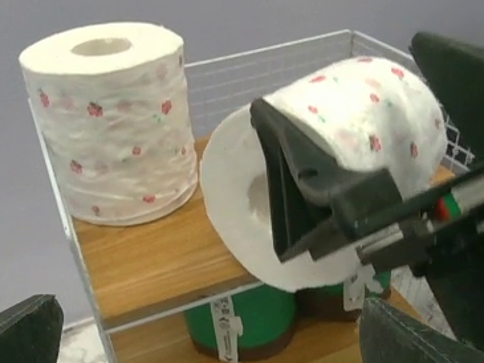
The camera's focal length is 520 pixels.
**Question:** vertically in the picture, does the top tier go down or up to reach the dotted paper towel roll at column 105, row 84?
**Answer:** up

**Question:** Robot gripper fingers open to 8 in: is the dotted paper towel roll too wide to fit between them?
**Answer:** no

